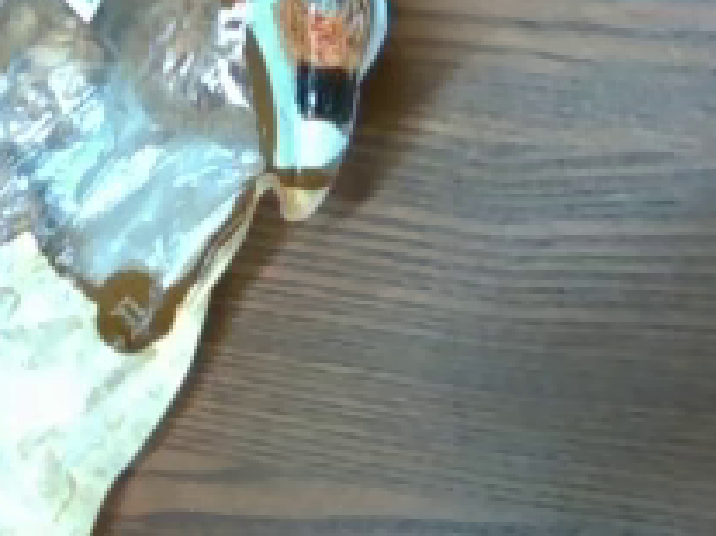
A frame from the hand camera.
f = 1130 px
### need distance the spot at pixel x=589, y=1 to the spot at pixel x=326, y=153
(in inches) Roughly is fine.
3 inches.

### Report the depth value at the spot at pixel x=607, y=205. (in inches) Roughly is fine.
11 inches.

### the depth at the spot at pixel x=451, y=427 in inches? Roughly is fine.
11 inches.

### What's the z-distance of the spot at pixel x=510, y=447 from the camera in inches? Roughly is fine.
11 inches.

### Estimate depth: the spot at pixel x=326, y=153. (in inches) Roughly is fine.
10 inches.

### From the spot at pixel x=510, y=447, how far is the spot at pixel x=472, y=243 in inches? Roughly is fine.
2 inches.

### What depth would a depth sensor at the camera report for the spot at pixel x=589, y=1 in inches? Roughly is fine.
11 inches.

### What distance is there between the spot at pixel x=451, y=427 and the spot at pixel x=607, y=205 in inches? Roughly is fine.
3 inches.

